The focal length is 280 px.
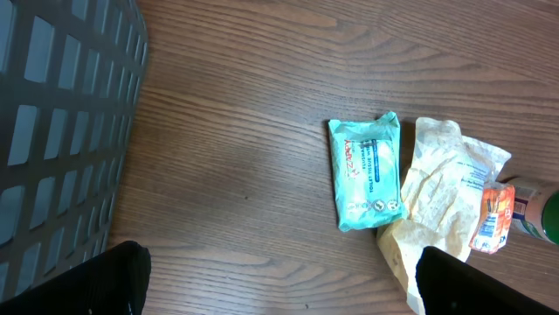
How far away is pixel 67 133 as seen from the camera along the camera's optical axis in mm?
163

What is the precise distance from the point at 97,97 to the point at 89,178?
0.207 ft

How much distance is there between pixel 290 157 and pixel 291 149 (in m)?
0.010

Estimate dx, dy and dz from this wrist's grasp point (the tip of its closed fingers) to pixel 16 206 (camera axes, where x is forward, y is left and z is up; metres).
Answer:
(0.036, 0.123, 0.012)

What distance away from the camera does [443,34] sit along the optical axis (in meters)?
0.331

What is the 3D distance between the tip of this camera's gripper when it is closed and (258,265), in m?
0.255

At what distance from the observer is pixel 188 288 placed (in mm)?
325

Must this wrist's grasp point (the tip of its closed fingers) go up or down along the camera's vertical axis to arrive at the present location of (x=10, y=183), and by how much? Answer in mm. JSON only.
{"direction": "up", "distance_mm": 23}

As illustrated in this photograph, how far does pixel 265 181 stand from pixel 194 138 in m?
0.092

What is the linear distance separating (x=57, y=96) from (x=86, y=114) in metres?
0.040

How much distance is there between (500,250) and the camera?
366 mm

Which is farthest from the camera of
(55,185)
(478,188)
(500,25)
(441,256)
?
(500,25)

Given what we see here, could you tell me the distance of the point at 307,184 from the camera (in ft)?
1.082

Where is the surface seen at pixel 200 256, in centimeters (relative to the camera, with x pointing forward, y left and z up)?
(32.4, 9.3, -11.2)

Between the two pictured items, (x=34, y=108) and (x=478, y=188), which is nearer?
(x=34, y=108)

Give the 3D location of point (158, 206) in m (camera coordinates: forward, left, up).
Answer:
(0.314, 0.136, -0.054)

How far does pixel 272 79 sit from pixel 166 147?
0.139m

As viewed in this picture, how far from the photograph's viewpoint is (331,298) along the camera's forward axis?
1.135 ft

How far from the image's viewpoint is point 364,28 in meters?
0.320

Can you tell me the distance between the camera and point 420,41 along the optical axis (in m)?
0.329

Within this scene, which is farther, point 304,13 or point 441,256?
point 304,13

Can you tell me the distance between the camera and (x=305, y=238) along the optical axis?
335 mm

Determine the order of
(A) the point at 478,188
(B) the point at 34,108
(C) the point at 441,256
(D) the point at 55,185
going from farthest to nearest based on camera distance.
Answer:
(A) the point at 478,188
(D) the point at 55,185
(B) the point at 34,108
(C) the point at 441,256

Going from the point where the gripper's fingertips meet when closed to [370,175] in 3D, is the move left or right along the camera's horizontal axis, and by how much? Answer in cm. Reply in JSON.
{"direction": "right", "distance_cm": 9.8}

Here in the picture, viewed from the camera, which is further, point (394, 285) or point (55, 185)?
point (394, 285)

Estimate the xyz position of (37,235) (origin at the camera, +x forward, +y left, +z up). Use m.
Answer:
(0.153, 0.134, -0.042)

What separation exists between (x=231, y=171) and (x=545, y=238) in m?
0.351
